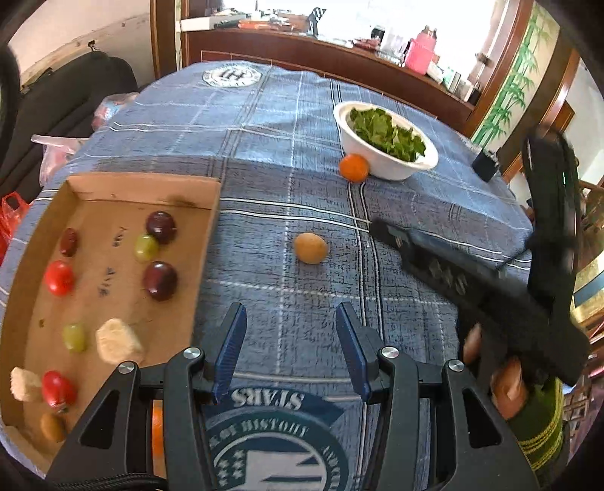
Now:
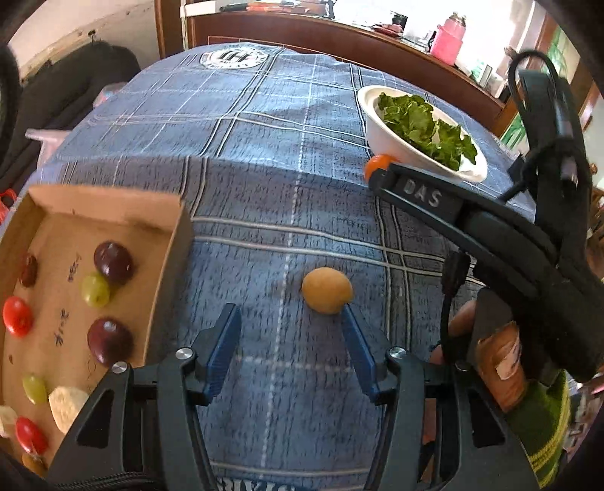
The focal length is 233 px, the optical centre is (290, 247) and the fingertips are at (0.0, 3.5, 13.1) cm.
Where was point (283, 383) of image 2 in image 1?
[289, 304]
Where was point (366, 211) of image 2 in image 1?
[340, 194]
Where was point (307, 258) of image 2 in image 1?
[301, 222]
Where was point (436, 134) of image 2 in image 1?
[396, 137]
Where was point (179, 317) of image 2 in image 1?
[214, 262]
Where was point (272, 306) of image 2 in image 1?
[279, 253]
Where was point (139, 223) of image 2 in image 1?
[178, 200]
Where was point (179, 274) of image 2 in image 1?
[214, 232]
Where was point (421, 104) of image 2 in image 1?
[382, 115]
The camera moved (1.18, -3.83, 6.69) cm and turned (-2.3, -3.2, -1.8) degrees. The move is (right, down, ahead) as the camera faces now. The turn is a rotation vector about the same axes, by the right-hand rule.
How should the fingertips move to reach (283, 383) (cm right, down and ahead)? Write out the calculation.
Same point in image 1: (289, 304)
Lens distortion: too large to triangulate
Estimated depth ≈ 11.2 cm
Right of the camera ≈ -0.4 cm
Down from the camera ≈ 7.5 cm
Offset = (right, down, depth) - fingertips = (-0.4, 7.5, 11.2) - (0.0, 3.5, 13.1) = (-0.4, 4.0, -1.9) cm
Would closing now pinch that exact spot? no
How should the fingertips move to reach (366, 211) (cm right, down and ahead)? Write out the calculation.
Same point in image 1: (340, 194)
Lens distortion: small
With the camera's turn undone = (340, 194) rotated by (2.3, 3.2, 1.8) degrees = (356, 185)
Parallax in y = 185 - 211 = -26 px
Pixels from centre = 185 - 247 = -62 px
Depth = (focal length · move down - pixels from centre · move ahead) / parallax = (233 · (-3.83) - (-62) · 6.69) / (-26) = (-892.39 - (-414.78)) / (-26) = -477.61 / (-26) = 18.4 cm
Right of the camera ≈ 6.2 cm
Down from the camera ≈ -3.0 cm
Offset = (right, down, depth) - fingertips = (6.2, -3.0, 18.4) - (0.0, 3.5, 13.1) = (6.2, -6.5, 5.3) cm
Would closing now pinch that exact spot? no
